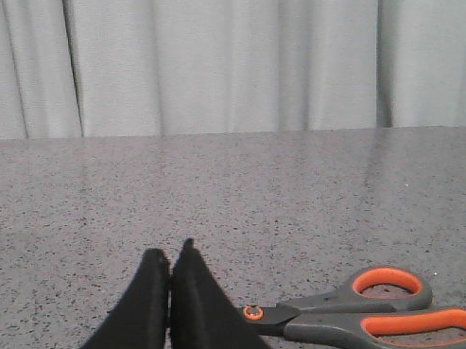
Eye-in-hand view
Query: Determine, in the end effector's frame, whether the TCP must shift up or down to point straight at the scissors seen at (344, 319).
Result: Down
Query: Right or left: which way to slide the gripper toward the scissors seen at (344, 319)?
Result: Right
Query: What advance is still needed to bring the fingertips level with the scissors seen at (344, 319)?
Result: 10 centimeters
